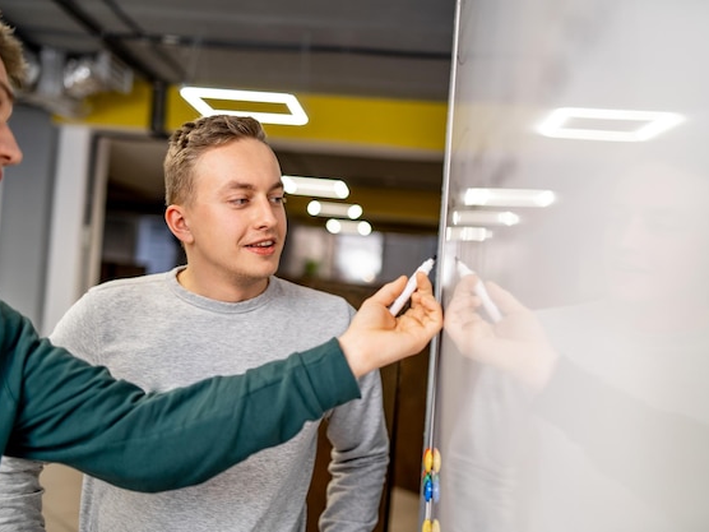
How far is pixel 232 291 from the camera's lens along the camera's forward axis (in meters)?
1.28

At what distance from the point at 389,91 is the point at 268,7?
1706 mm

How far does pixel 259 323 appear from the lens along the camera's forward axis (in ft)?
4.20

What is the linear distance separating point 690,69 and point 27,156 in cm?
607

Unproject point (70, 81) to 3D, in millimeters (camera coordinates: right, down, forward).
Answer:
(-2048, -1334, 4996)

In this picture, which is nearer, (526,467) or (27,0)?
(526,467)

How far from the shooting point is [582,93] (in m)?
0.40

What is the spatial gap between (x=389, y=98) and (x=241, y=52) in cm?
136

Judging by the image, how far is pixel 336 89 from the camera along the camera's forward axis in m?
5.76

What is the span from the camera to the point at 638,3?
347mm

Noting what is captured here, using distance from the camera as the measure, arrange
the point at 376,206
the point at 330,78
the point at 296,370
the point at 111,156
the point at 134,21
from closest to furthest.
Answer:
the point at 296,370
the point at 134,21
the point at 330,78
the point at 111,156
the point at 376,206

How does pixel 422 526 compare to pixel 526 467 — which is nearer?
pixel 526 467

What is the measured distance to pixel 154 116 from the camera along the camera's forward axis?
5729 millimetres

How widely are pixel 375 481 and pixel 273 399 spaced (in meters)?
0.66

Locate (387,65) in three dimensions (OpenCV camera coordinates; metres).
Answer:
(0.24, -1.46, 5.05)

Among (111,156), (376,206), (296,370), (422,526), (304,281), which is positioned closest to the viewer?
(296,370)

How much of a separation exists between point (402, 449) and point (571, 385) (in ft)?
14.2

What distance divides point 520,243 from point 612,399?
0.68 ft

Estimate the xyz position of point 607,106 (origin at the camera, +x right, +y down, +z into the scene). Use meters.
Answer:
(0.13, -0.08, 0.37)

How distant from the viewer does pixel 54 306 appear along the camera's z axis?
5.66m

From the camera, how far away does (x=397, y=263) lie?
44.4 feet

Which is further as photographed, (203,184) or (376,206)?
(376,206)

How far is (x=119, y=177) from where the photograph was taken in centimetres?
918
